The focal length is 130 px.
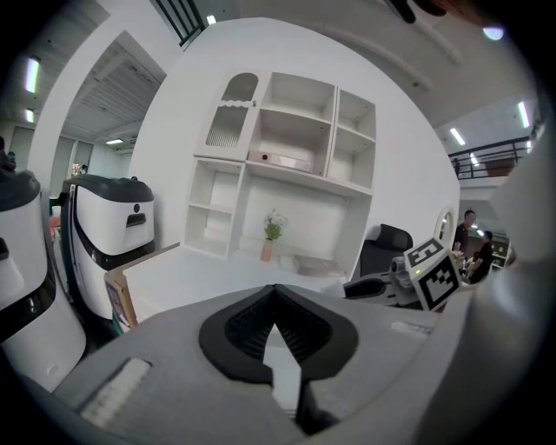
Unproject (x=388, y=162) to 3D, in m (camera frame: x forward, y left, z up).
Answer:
(0.843, -0.938, 0.470)

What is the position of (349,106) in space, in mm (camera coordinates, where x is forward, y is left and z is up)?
(680, -519, 797)

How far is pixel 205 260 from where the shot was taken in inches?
23.51

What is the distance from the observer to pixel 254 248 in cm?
89.1

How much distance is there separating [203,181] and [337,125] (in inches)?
33.14

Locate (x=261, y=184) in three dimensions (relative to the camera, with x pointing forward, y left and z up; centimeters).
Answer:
(87.1, 10.1, 23.6)

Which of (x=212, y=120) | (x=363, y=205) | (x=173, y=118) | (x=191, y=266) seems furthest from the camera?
(x=173, y=118)

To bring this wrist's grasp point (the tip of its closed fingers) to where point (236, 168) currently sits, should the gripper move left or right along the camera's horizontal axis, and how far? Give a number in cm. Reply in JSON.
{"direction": "left", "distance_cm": 22.5}

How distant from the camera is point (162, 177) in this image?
2.809 ft

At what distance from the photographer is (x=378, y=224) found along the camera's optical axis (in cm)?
89.2

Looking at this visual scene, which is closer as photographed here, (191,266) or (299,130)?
(191,266)

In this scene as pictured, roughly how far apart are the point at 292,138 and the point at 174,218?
3.525ft

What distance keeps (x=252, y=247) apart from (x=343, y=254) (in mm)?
620

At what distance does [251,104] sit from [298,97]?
445 millimetres

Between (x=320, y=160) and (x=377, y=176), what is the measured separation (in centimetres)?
55.7

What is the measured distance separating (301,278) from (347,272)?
30.9 cm

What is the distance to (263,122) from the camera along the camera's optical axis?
71.5 cm

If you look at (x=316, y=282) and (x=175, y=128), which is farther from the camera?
(x=175, y=128)

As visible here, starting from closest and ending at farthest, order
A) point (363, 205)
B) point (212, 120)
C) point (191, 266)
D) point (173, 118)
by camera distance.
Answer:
point (191, 266)
point (212, 120)
point (363, 205)
point (173, 118)

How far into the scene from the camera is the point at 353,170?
0.836 meters

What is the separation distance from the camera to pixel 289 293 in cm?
9.1

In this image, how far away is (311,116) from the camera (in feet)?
1.933

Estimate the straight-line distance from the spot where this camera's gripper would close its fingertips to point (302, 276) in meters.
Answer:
0.614

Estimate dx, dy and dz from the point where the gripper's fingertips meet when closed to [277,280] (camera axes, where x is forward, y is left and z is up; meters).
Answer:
(0.470, 0.000, -0.231)

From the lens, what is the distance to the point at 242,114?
0.578 metres

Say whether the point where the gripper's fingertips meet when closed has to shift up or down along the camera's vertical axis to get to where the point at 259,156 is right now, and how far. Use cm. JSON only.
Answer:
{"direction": "up", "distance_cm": 36.3}

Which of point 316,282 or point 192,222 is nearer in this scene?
point 316,282
